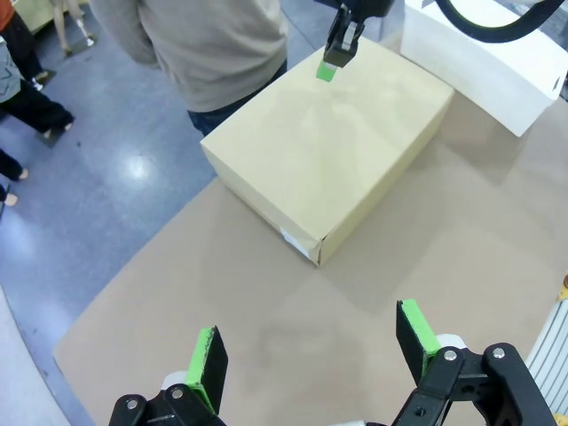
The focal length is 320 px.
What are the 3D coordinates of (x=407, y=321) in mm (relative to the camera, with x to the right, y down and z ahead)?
(45, 34, 113)

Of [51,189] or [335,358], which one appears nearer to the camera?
[335,358]

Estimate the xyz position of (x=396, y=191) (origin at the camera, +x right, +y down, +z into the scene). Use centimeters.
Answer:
(17.5, -6.6, 50.8)

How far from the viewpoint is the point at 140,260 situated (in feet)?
1.593

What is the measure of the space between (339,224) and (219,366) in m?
0.272

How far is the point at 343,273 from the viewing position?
0.465m

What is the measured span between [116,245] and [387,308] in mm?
1376

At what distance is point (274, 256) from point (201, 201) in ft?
0.519

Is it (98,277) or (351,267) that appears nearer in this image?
(351,267)

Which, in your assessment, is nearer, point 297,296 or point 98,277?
point 297,296

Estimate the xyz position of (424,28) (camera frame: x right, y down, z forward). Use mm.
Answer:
(272, -409, 521)

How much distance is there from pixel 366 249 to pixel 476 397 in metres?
0.397

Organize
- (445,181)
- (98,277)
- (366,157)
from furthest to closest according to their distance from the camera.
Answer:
(98,277) > (445,181) > (366,157)

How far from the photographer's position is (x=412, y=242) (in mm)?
476

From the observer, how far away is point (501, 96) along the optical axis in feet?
1.648

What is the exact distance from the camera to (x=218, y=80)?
23.97 inches

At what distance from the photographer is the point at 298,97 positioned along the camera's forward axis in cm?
43.4

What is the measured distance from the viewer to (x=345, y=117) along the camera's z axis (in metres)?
0.417

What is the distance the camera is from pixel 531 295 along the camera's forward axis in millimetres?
429

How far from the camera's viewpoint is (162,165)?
5.096 ft

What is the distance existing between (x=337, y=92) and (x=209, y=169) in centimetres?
120.0

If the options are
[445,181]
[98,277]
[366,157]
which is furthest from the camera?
[98,277]

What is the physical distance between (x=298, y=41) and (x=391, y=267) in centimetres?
188.8
